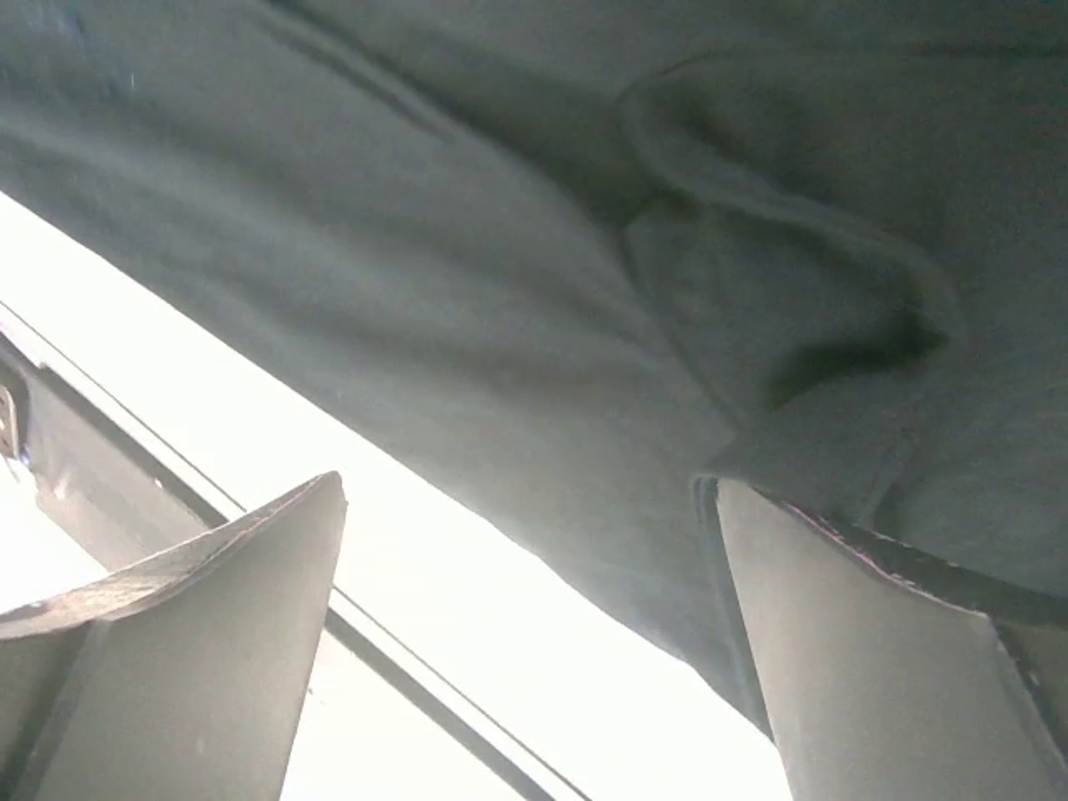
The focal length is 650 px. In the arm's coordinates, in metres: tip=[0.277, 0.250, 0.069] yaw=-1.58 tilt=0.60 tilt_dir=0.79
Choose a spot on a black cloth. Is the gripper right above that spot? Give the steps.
Black cloth: at (591, 254)
Where the gripper would land: (608, 396)
Error right in the image ~ -0.006 m
Error up in the image ~ 0.041 m
Image right, in the arm's axes = (cos(yaw), sin(yaw)) = (cos(-1.58), sin(-1.58)) = (-0.009, -1.000)
Image up, in the arm's axes = (-sin(yaw), cos(yaw)) = (1.000, -0.009)
Move = error right * image right + error up * image up = -0.006 * (-0.009, -1.000) + 0.041 * (1.000, -0.009) = (0.041, 0.006) m
Target = tip + move = (0.277, 0.250) + (0.041, 0.006) = (0.318, 0.256) m
Distance to move = sqrt(0.041**2 + 0.006**2) = 0.041 m
Lined up (within 0.02 m)? 0.041 >= 0.02, so no
